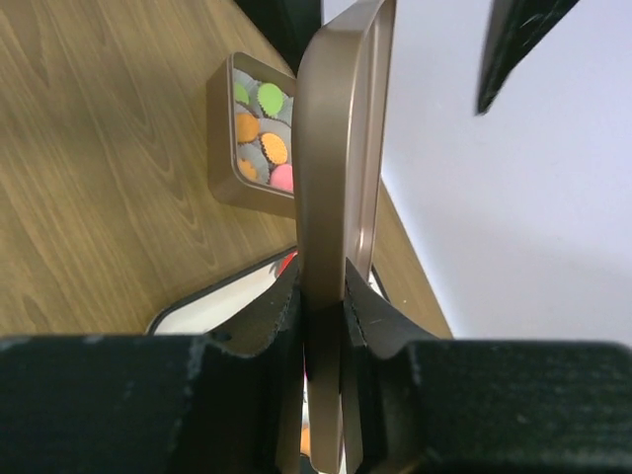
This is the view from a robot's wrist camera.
What's the front-to-back distance from the spot at column 62, row 235 to the spot at column 172, row 232, relative to the camera? Measure in m.
My estimate is 0.075 meters.
Calculate the distance from the spot at column 493, row 35 to the spot at column 151, row 193. Measure in m.
~0.351 meters
What's the distance from my viewpoint to the spot at column 308, row 234? Measure in m.
Estimated at 0.096 meters.
Tell me: the spot at column 67, row 170 or the spot at column 493, row 35, which is nearer the camera?
I'd say the spot at column 493, row 35.
which is nearer, the spot at column 151, row 193 or the spot at column 391, row 289
The spot at column 151, row 193 is closest.
Estimate the distance that separates the spot at column 172, row 232 and the spot at column 67, row 170. Measure in m.
0.109 meters
How far does the spot at column 391, row 289 sit from the spot at column 308, row 234? Measure in m.
My estimate is 0.573 meters.
